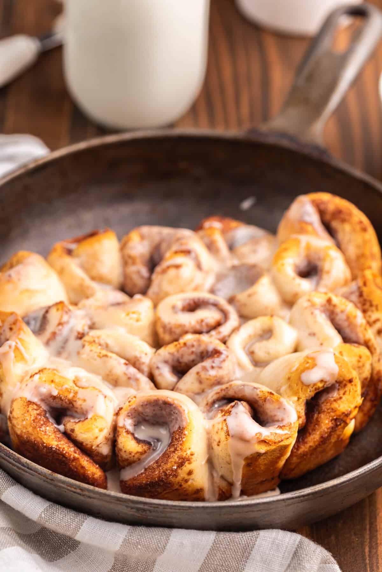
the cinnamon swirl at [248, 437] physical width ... 1.5 in.
